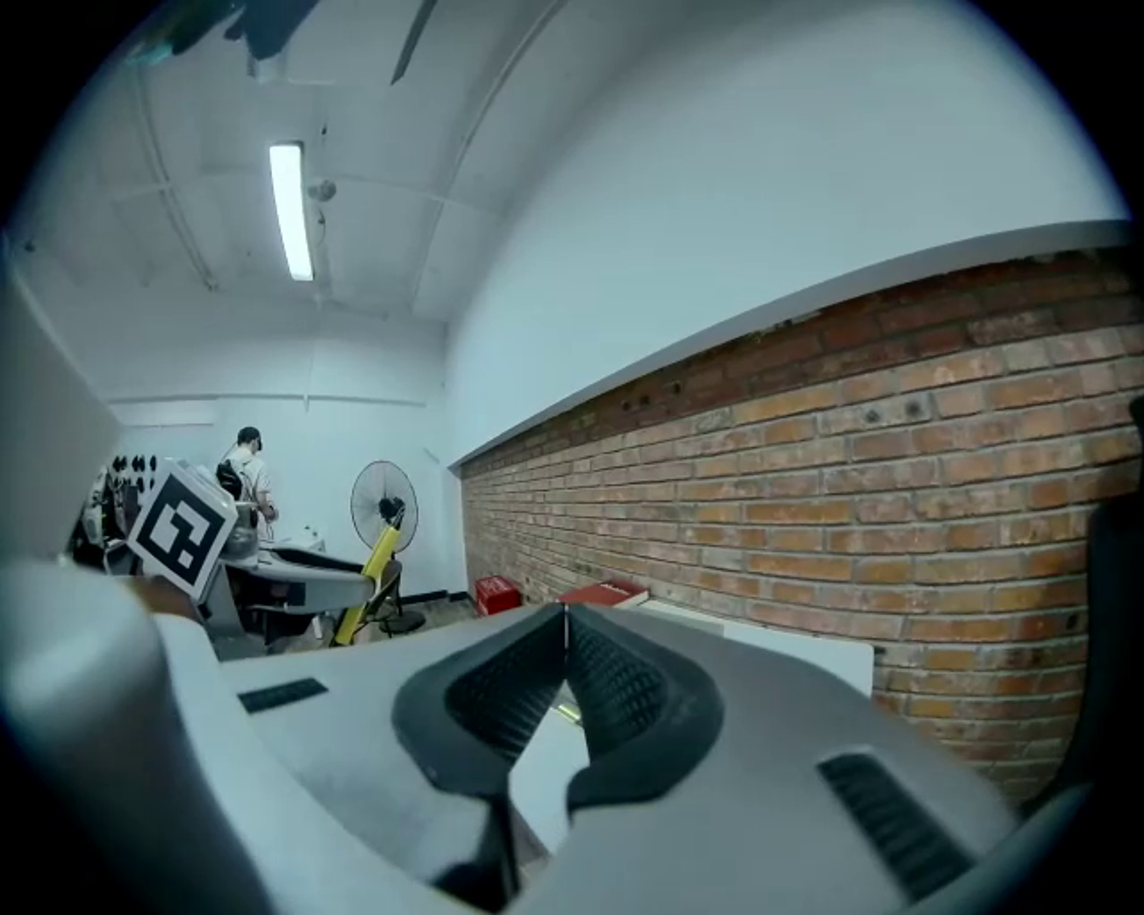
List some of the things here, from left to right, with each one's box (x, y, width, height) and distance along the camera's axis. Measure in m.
standing fan: [350, 461, 68, 93]; 1.984 m
black chair: [365, 559, 60, 79]; 1.799 m
red box: [475, 575, 47, 40]; 1.411 m
red box: [559, 579, 90, 29]; 0.761 m

